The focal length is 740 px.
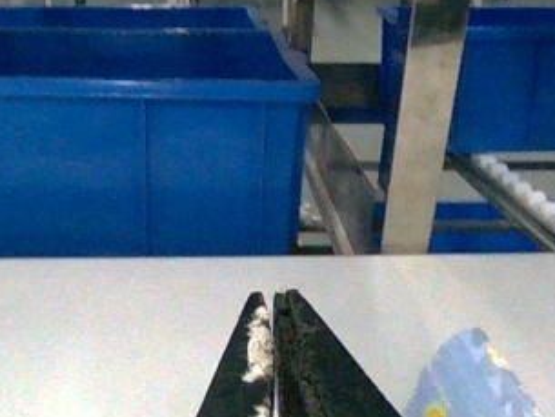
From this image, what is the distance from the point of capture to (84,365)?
19.10 inches

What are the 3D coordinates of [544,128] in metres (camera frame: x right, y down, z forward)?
(0.363, -0.112, 1.031)

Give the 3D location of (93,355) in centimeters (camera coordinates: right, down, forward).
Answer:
(-12.4, 9.9, 49.4)

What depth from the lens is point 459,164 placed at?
1.089 m

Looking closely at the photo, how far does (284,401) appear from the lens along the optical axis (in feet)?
0.364

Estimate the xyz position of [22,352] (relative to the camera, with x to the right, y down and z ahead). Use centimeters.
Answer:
(-17.3, 9.8, 49.2)

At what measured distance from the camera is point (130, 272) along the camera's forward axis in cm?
56.0

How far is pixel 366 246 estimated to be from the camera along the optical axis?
2.319ft

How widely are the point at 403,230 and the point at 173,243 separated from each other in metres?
0.200

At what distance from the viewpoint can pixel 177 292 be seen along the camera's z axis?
547 mm

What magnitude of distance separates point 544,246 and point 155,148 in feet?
1.471

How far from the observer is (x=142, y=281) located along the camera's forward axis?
554mm

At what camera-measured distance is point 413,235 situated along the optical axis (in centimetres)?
59.6

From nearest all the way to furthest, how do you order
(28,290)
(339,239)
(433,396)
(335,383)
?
(335,383) → (433,396) → (28,290) → (339,239)

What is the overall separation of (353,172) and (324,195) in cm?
11.9

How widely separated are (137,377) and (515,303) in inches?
10.96

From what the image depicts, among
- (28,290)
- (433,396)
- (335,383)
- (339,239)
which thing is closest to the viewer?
(335,383)

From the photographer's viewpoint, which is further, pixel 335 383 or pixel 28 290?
pixel 28 290

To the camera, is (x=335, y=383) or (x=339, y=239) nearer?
(x=335, y=383)

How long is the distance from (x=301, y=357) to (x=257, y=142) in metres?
0.537

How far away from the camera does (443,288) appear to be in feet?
1.857

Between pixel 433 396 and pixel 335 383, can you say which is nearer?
pixel 335 383
